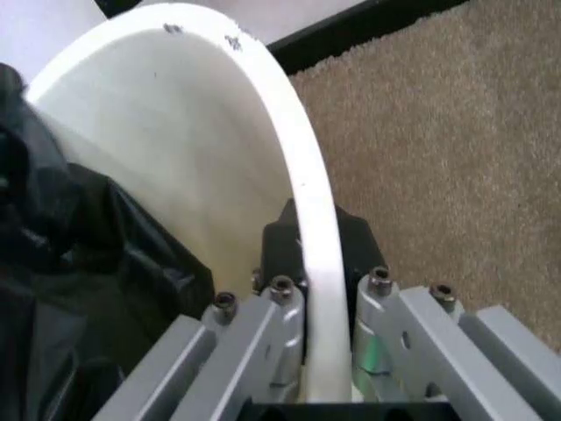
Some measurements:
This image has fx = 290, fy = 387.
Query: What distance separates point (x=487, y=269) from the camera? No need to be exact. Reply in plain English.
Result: The camera is 30 cm from point (x=487, y=269).
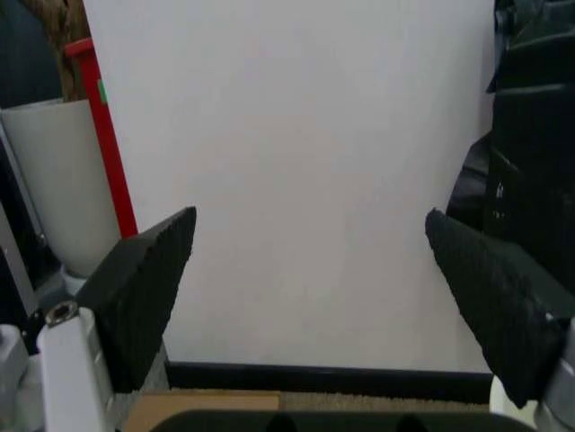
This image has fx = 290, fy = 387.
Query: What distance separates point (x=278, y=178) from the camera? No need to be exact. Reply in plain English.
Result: The camera is 51 cm from point (x=278, y=178).
